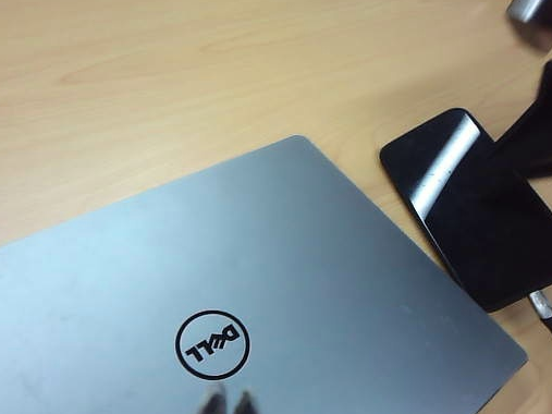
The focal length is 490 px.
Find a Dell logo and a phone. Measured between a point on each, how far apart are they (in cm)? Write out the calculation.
Dell logo: pixel (211, 342), depth ~ 26.9 cm
Phone: pixel (500, 241), depth ~ 35.6 cm
Difference across the image ~ 20.2 cm
Depth difference = 35.6 - 26.9 = 8.7 cm
Distance = sqrt(difference across the image**2 + depth difference**2) = sqrt(20.2**2 + 8.7**2) = 22.0 cm
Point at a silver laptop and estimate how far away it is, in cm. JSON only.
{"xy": [255, 276], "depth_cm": 30.3}
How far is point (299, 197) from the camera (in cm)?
35.4
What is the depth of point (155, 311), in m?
0.274
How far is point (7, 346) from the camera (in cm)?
24.5
